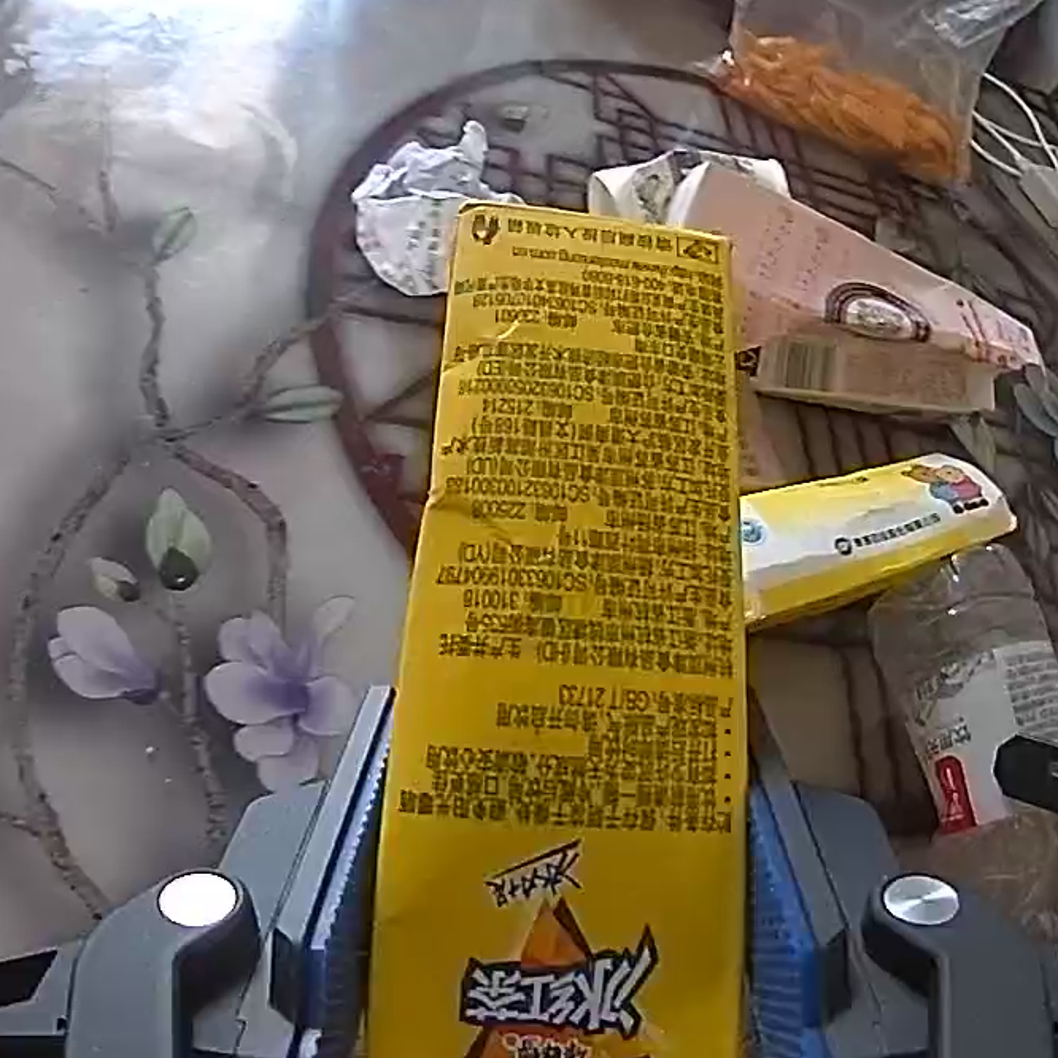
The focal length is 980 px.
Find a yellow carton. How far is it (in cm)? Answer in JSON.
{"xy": [555, 995], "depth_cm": 8.5}
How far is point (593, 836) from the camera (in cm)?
9.2
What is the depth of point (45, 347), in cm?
29.7
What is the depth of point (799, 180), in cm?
50.3
